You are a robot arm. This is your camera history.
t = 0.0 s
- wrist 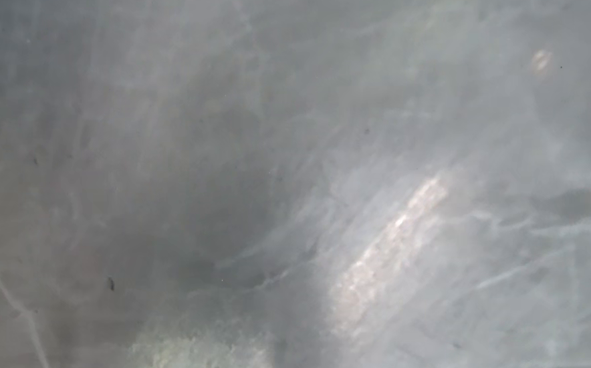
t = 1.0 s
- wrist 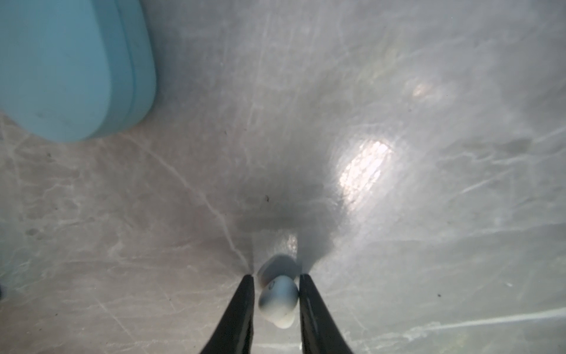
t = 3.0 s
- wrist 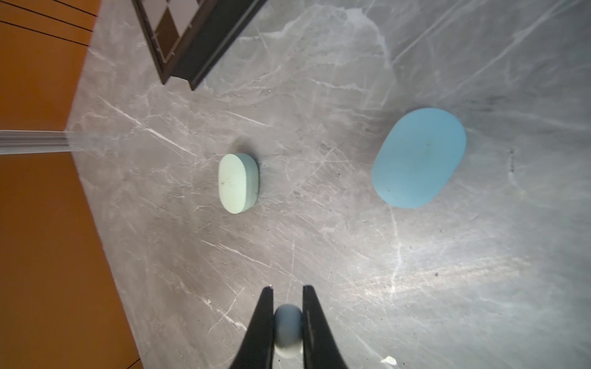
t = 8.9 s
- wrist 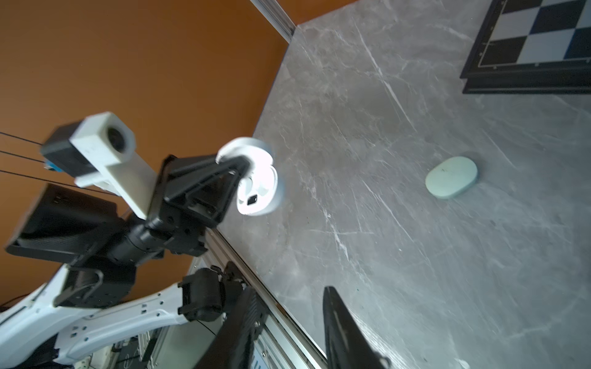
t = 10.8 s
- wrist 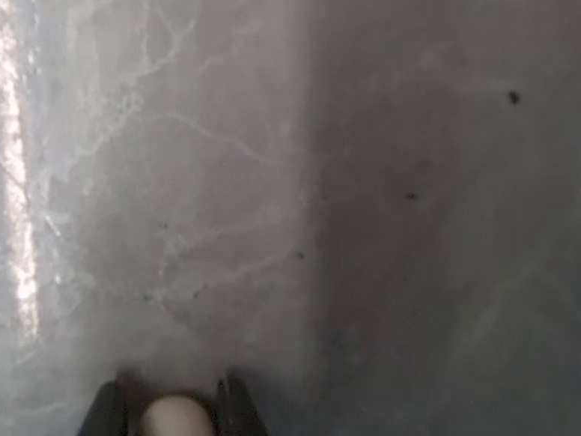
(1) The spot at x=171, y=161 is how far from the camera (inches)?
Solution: 3.5 in.
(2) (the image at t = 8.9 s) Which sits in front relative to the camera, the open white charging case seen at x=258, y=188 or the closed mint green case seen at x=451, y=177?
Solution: The open white charging case.
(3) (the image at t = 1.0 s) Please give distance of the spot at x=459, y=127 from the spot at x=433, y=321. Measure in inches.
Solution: 3.8 in.
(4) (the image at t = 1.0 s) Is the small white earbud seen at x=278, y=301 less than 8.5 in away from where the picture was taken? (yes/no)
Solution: Yes.
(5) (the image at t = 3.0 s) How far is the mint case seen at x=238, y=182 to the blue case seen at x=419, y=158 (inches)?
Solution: 6.0 in.
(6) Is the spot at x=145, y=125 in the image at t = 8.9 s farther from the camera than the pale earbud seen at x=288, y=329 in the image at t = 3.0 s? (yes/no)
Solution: Yes.
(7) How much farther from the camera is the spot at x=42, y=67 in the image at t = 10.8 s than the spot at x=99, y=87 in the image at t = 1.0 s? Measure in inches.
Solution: 1.0 in.
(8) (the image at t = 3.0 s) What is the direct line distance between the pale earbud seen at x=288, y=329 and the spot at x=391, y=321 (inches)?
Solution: 5.7 in.
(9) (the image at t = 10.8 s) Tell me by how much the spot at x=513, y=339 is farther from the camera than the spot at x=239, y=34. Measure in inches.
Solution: 1.1 in.
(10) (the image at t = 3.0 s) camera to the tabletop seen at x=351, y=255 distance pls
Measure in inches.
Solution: 7.2 in.
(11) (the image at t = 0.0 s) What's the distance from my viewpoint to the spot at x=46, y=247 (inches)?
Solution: 3.7 in.
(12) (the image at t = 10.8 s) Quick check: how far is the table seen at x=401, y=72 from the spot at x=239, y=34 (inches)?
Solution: 1.1 in.
